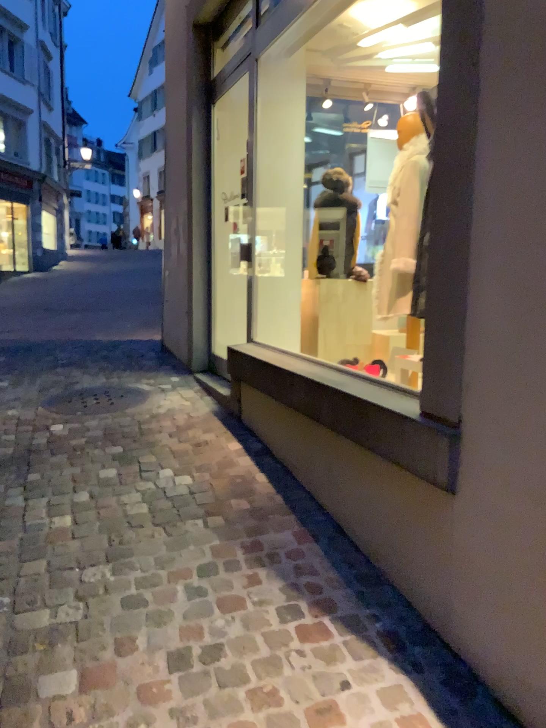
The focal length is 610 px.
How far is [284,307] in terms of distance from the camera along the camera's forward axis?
11.8 ft

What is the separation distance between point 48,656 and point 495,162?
183 centimetres

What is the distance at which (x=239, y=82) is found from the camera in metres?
3.98

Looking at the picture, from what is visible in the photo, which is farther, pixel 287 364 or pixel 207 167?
pixel 207 167

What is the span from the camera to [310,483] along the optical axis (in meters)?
2.73

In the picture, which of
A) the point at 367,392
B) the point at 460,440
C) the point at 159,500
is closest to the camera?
the point at 460,440

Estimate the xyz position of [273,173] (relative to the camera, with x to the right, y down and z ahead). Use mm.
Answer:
(7, -1147, 3820)

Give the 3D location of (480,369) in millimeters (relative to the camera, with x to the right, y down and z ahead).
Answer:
(555, 36, 1615)

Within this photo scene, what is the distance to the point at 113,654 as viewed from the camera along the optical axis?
1.77 metres

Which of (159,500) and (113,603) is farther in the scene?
(159,500)

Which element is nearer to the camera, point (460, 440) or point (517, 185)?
point (517, 185)

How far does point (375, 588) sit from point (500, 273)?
1148 millimetres

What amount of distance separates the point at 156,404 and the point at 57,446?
82 centimetres

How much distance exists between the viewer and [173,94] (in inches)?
195

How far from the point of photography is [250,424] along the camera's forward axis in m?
3.53

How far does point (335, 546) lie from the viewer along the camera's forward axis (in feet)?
7.60

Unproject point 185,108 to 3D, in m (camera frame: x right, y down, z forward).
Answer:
(-0.69, -1.98, 4.85)

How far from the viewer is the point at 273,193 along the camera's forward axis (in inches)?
150

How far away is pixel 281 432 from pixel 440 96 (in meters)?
1.80

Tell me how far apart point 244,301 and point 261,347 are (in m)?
0.63

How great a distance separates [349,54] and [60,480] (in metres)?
3.55

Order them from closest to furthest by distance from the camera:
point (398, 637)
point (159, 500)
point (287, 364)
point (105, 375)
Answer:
1. point (398, 637)
2. point (159, 500)
3. point (287, 364)
4. point (105, 375)

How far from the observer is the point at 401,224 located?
11.8 feet
